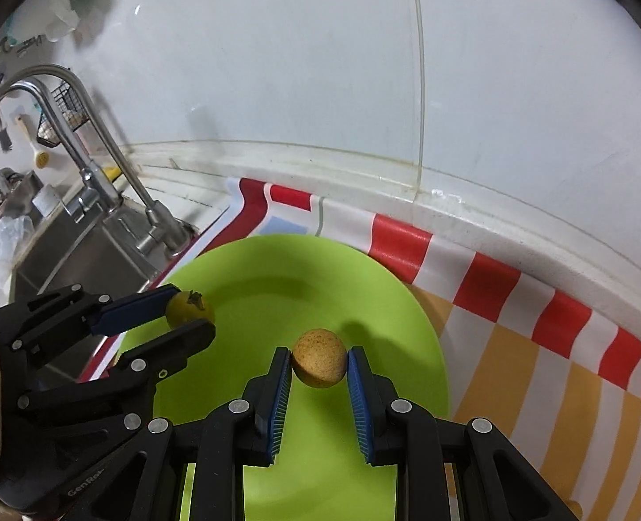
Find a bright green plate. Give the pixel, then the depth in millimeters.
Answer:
(271, 296), 180 millimeters

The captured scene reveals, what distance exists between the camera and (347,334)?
153mm

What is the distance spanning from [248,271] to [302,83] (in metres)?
0.136

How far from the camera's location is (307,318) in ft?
0.544

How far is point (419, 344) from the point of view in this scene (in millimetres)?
129

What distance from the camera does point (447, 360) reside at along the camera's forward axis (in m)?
0.139

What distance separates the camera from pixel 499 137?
0.111 meters

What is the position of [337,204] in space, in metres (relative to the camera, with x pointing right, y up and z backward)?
(0.013, 0.041, -0.198)

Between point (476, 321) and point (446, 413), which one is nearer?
point (446, 413)

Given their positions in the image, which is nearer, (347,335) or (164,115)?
(347,335)

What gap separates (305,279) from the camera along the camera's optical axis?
17.7 cm

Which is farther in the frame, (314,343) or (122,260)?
(122,260)

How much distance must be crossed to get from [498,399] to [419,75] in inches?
7.20

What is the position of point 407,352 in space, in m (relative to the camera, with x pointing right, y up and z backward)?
(0.045, -0.047, -0.130)

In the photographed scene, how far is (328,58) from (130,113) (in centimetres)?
35.5

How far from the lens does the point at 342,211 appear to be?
197 mm

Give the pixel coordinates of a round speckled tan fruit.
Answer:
(318, 364)

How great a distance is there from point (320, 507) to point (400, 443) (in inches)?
3.05

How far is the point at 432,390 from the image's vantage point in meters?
0.113
